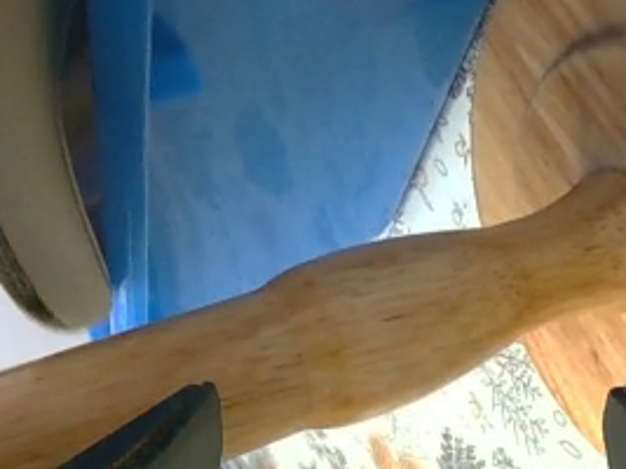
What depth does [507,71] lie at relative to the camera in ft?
0.80

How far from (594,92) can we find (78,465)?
148 millimetres

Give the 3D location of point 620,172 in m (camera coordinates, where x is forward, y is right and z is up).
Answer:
(0.205, 0.070, 0.014)

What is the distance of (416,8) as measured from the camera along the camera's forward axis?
253mm

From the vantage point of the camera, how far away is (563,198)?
20.9 cm

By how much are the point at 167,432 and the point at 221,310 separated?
7.1cm

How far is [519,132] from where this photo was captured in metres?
0.24

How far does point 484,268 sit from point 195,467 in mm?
82

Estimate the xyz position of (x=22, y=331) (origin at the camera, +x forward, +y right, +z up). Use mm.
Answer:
(923, -280, -95)

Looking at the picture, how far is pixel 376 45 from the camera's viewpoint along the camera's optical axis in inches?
10.06

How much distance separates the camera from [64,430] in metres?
0.17

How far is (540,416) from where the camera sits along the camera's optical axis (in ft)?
1.05

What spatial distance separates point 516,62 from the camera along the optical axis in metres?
0.24

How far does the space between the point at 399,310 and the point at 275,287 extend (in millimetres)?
26

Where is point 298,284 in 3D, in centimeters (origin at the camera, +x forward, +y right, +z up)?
(18.8, -0.3, -1.0)

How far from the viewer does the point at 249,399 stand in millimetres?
177
